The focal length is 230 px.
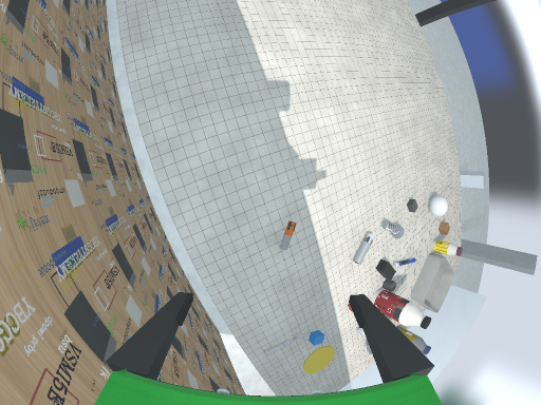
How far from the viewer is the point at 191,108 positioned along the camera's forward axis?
1.006ft

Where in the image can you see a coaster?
(318, 360)

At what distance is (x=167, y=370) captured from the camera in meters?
0.24

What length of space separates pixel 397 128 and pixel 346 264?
370 mm

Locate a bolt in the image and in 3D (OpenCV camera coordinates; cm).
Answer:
[395, 230], at (30.5, 6.8, 48.8)

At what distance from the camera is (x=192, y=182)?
1.050 feet

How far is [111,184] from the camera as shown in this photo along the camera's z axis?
385mm

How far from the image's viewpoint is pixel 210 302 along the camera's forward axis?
1005 mm

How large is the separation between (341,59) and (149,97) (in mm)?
396

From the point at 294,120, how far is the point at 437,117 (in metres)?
0.62

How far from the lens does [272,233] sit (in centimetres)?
38.1

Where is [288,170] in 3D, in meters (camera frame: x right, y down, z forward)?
(0.032, -0.055, 0.382)

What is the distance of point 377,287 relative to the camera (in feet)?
1.72

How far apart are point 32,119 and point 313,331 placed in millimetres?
602

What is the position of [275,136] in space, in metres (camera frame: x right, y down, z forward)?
(0.008, -0.110, 0.366)

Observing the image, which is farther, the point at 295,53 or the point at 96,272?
the point at 295,53

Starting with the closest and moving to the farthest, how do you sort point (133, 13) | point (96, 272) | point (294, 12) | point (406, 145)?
1. point (96, 272)
2. point (133, 13)
3. point (294, 12)
4. point (406, 145)

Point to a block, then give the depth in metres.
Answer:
[316, 338], 0.422 metres

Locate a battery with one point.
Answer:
[287,235]

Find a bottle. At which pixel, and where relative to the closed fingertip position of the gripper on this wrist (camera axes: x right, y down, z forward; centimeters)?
(399,309), offset (30.6, 19.0, 29.4)

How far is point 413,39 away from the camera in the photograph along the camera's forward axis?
1.767 ft
